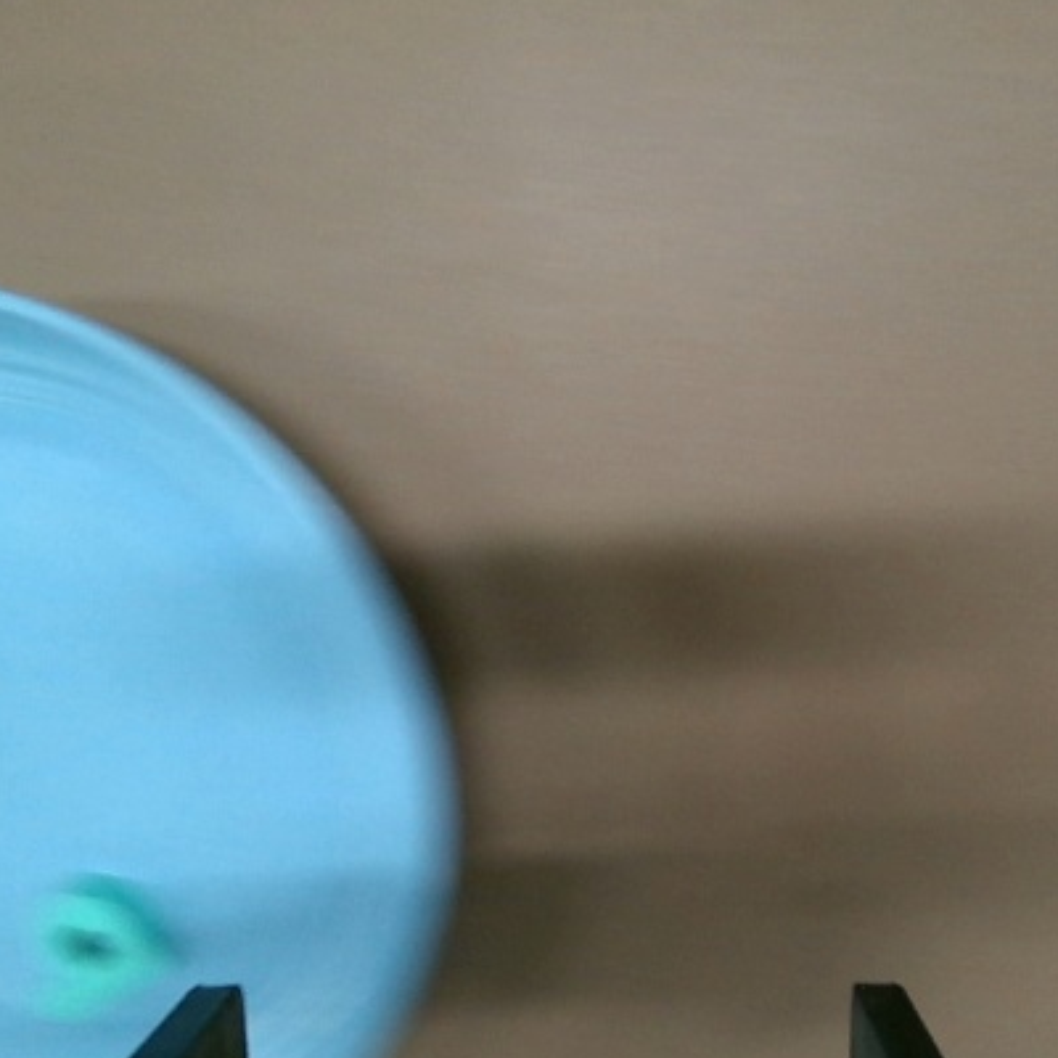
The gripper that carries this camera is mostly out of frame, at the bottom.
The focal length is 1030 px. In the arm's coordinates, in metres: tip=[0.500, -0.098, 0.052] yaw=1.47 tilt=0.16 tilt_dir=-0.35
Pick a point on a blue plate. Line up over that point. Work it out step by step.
Blue plate: pixel (107, 739)
Going straight down, the gripper lands at: (579, 840)
Offset right in the picture ≈ -0.099 m
Offset up in the picture ≈ 0.025 m
Picture right, in the arm's axes = (cos(yaw), sin(yaw)) = (cos(1.47), sin(1.47)) = (0.101, 0.995)
Picture up, in the arm's axes = (-sin(yaw), cos(yaw)) = (-0.995, 0.101)
Move = offset right × picture right + offset up × picture up = -0.099 × (0.101, 0.995) + 0.025 × (-0.995, 0.101) = (-0.035, -0.096) m
Target = tip + move = (0.500, -0.098) + (-0.035, -0.096) = (0.465, -0.194) m
Distance to move = √((-0.035)² + (-0.096)²) = 0.102 m
Lined up to begin with (within 0.02 m)? 0.102 ≥ 0.02, so no
